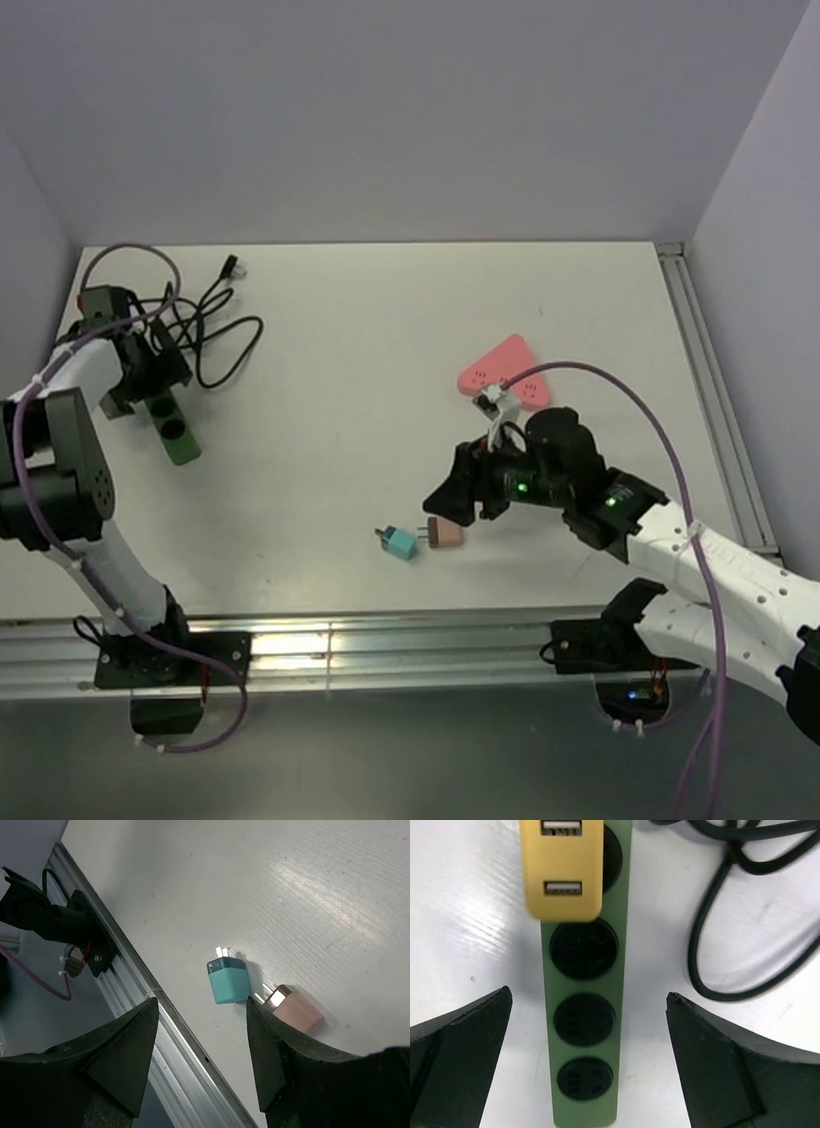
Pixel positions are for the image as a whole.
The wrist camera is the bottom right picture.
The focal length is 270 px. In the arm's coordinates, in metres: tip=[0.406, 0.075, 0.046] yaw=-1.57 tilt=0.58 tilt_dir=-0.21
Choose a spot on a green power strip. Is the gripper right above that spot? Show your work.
Green power strip: at (584, 1005)
Where the gripper would land: (588, 994)
Error right in the picture ~ -0.002 m
Error up in the picture ~ -0.006 m
Picture right, in the arm's axes = (cos(yaw), sin(yaw)) = (cos(-1.57), sin(-1.57)) = (0.001, -1.000)
Picture up, in the arm's axes = (-sin(yaw), cos(yaw)) = (1.000, 0.001)
Move = error right * picture right + error up * picture up = -0.002 * (0.001, -1.000) + (-0.006) * (1.000, 0.001) = (-0.006, 0.002) m
Goal = tip + move = (0.406, 0.075) + (-0.006, 0.002) = (0.400, 0.077) m
Distance to move = sqrt((-0.006)**2 + 0.002**2) = 0.006 m
Lined up (within 0.02 m)? 0.006 < 0.02, so yes
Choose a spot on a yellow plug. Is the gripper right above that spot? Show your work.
Yellow plug: at (561, 859)
Where the gripper would land: (588, 994)
Error right in the picture ~ -0.012 m
Error up in the picture ~ 0.068 m
Picture right, in the arm's axes = (cos(yaw), sin(yaw)) = (cos(-1.57), sin(-1.57)) = (0.001, -1.000)
Picture up, in the arm's axes = (-sin(yaw), cos(yaw)) = (1.000, 0.001)
Move = error right * picture right + error up * picture up = -0.012 * (0.001, -1.000) + 0.068 * (1.000, 0.001) = (0.068, 0.012) m
Goal = tip + move = (0.406, 0.075) + (0.068, 0.012) = (0.474, 0.087) m
Distance to move = sqrt(0.068**2 + 0.012**2) = 0.069 m
Lined up (within 0.02 m)? 0.069 >= 0.02, so no
